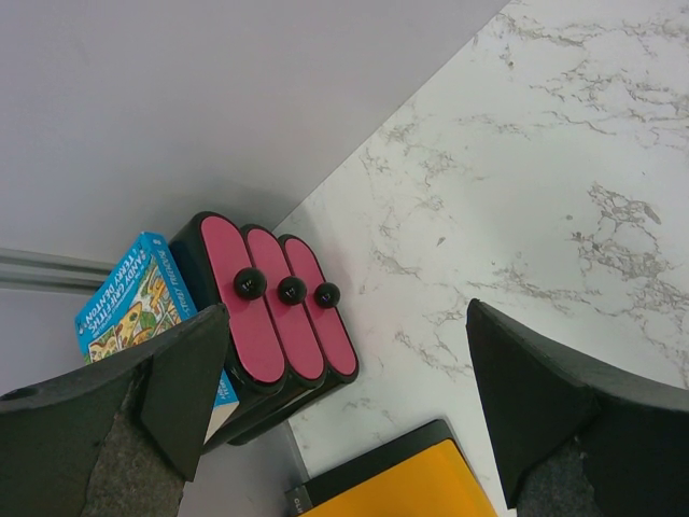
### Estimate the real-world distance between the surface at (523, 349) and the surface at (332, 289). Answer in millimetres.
About 384 millimetres apart.

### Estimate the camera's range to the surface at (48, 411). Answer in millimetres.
Depth: 62 millimetres.

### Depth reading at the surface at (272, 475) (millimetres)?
Looks like 524 millimetres.

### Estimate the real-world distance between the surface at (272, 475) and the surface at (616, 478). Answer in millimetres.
roughly 532 millimetres

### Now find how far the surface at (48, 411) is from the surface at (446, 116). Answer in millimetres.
roughly 474 millimetres

